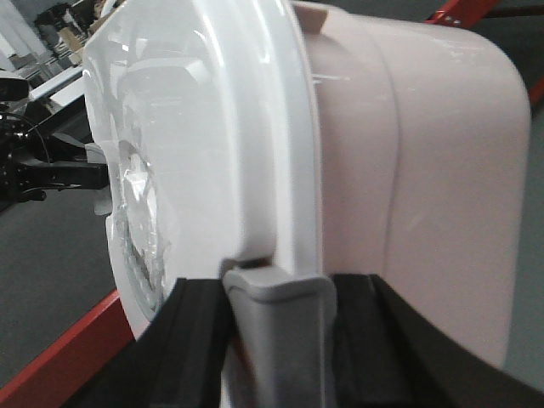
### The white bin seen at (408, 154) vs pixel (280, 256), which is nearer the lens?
pixel (280, 256)

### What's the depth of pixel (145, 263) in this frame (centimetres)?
20.5 centimetres

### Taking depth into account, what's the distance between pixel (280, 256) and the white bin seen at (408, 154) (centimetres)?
5.4 centimetres

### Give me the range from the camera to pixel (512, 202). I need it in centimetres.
17.0 centimetres

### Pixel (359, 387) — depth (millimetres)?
74 millimetres

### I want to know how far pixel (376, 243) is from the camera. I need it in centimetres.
13.0 centimetres

